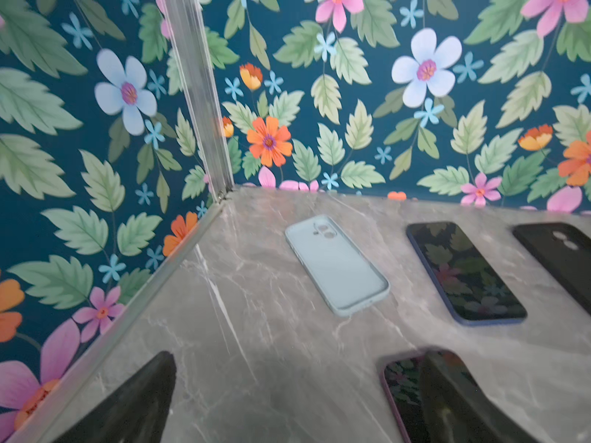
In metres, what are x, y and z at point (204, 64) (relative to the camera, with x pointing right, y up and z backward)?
(-0.153, 0.249, -0.422)

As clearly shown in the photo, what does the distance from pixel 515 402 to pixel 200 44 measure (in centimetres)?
56.4

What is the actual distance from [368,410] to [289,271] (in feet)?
0.515

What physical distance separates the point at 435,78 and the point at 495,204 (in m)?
0.234

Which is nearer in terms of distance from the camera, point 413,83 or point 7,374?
point 7,374

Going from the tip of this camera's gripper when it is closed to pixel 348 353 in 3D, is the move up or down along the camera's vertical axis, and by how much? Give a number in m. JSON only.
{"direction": "down", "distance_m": 0.063}

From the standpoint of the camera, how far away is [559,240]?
32.5 cm

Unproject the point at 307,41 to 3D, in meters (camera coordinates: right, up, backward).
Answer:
(0.019, 0.256, -0.377)

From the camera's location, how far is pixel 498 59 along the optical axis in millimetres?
336

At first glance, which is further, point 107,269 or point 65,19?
point 107,269

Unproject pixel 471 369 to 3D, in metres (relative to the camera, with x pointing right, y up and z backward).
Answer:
(0.154, -0.121, -0.212)

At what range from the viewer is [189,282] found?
11.94 inches

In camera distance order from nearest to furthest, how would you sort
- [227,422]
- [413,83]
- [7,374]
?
[227,422] < [7,374] < [413,83]

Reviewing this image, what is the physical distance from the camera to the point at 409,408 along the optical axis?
0.184m

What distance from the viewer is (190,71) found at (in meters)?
0.414

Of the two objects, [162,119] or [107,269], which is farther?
[162,119]

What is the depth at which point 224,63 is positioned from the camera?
417 mm

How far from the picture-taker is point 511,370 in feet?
0.690

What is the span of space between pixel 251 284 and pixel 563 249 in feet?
1.308

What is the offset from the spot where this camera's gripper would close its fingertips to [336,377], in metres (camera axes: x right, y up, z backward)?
(0.035, -0.075, -0.118)

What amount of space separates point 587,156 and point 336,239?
1.288 feet

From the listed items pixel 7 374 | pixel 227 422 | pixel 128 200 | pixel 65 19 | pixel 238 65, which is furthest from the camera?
pixel 238 65

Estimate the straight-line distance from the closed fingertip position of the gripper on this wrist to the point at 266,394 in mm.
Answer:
141

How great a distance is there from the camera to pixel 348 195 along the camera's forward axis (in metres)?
0.451

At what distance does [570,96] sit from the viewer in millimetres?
335

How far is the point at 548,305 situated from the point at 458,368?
0.148 metres

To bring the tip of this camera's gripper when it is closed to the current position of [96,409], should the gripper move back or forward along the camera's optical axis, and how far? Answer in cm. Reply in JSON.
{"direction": "back", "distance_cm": 2.9}
